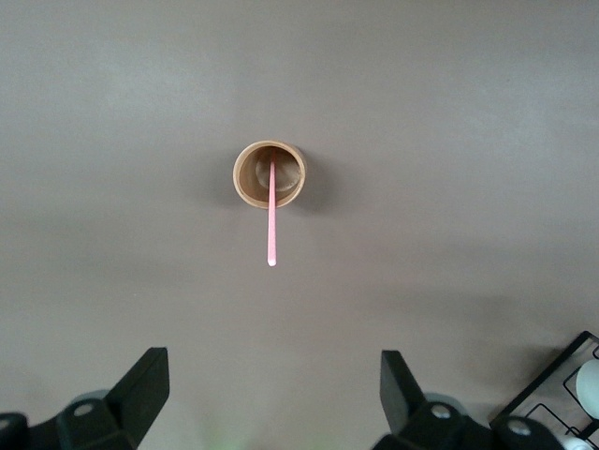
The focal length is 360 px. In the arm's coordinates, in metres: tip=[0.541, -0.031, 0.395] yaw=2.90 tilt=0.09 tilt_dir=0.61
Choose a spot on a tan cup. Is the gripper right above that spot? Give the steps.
Tan cup: at (258, 163)
Where the gripper would land: (308, 217)
Gap right in the picture ≈ -0.071 m
Gap up in the picture ≈ 0.081 m
Picture right, in the arm's axes = (cos(yaw), sin(yaw)) = (cos(2.90), sin(2.90)) = (-0.971, 0.239)
Picture up, in the arm's axes = (-sin(yaw), cos(yaw)) = (-0.239, -0.971)
Move = gap right × picture right + gap up × picture up = -0.071 × (-0.971, 0.239) + 0.081 × (-0.239, -0.971) = (0.050, -0.096) m
Goal = tip + move = (0.541, -0.031) + (0.050, -0.096) = (0.591, -0.127) m
Length of the move = √(0.050² + (-0.096)²) = 0.108 m
Lined up (within 0.02 m)? 0.108 ≥ 0.02, so no
